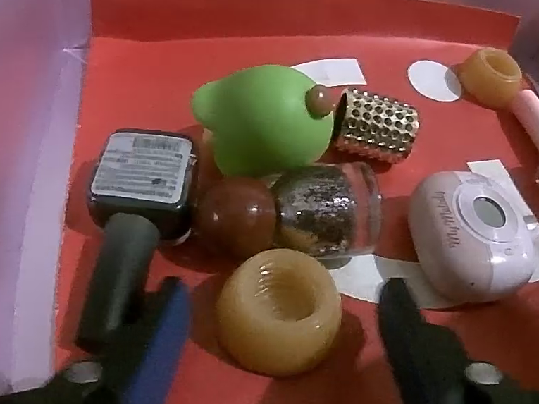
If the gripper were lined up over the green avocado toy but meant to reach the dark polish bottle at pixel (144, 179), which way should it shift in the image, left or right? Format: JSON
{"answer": "left"}
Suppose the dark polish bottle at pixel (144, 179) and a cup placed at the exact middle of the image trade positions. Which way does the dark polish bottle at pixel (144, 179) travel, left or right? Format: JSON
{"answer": "right"}
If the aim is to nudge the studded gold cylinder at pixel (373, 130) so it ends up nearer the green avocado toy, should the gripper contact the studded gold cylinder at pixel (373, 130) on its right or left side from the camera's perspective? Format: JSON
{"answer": "right"}
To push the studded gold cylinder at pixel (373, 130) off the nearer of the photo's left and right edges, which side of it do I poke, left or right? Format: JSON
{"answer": "left"}
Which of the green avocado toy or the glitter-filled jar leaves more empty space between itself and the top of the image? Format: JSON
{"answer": "the glitter-filled jar"}
